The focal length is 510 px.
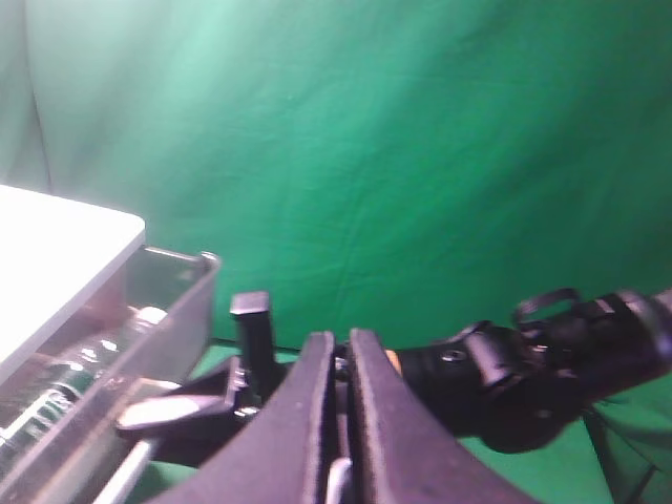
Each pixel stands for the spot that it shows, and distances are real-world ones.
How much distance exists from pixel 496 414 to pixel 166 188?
467 mm

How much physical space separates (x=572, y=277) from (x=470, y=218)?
6.19 inches

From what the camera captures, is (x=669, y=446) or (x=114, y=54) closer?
(x=114, y=54)

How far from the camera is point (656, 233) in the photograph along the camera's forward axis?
2.019 ft

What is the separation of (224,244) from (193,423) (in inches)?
14.30

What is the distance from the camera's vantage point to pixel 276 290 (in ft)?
2.229

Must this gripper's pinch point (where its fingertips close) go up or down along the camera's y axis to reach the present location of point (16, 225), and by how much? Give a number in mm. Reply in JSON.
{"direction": "up", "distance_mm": 39}

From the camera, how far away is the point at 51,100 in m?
0.594

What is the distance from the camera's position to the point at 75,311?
343 mm

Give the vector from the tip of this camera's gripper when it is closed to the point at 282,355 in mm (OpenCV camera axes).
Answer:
(-77, 138, 604)

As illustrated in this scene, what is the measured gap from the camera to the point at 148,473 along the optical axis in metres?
0.564

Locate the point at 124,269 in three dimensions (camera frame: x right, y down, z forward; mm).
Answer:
(-165, 27, 405)

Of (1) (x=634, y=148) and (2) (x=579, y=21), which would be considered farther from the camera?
(1) (x=634, y=148)

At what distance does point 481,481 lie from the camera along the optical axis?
6.4cm

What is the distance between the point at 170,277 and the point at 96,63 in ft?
0.940

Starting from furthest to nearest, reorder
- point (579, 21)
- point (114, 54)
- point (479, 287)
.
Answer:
point (479, 287) > point (114, 54) > point (579, 21)

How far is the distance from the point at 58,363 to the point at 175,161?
32.4 cm

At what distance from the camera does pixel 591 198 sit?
23.52 inches

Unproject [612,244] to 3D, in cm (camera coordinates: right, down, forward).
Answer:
(33.1, 1.1, 62.4)

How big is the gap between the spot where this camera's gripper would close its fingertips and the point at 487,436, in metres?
0.238

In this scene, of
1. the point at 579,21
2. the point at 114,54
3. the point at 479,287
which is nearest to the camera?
the point at 579,21

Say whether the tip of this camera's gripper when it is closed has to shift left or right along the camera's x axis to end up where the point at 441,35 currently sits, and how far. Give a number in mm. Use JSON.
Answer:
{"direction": "right", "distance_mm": 104}

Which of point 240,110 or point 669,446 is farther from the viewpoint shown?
point 669,446

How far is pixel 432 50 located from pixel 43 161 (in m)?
0.475

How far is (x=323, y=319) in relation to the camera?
0.698 m

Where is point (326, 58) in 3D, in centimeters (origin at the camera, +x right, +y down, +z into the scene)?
(-1.0, -18.4, 54.1)

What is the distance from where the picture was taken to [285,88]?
55.9 centimetres
